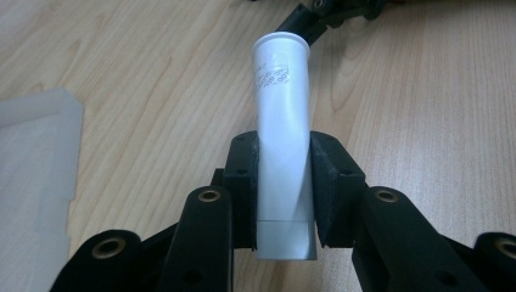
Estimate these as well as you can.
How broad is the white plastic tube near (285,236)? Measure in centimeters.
1.8 cm

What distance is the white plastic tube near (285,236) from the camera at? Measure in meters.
0.087 m

